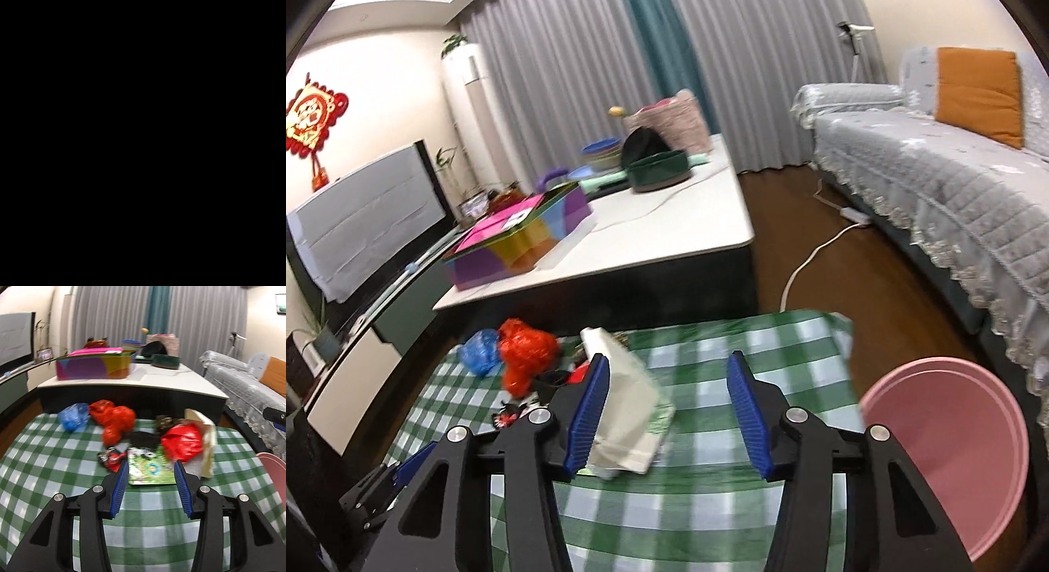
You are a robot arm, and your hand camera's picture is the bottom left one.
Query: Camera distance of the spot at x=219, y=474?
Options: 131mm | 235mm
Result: 235mm
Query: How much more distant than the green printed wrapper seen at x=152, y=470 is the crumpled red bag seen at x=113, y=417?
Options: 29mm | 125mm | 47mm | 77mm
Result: 47mm
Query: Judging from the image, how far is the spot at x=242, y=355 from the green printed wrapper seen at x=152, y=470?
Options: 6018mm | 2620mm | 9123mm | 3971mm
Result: 2620mm
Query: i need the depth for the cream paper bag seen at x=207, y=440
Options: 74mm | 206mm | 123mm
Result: 206mm
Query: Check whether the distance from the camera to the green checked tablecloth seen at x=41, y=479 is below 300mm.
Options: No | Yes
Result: Yes
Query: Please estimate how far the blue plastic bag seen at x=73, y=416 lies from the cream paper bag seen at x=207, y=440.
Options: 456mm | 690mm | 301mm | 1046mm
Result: 301mm
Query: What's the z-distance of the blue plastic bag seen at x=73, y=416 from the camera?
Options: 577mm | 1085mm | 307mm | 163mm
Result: 307mm
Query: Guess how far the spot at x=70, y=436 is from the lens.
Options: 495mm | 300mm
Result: 300mm
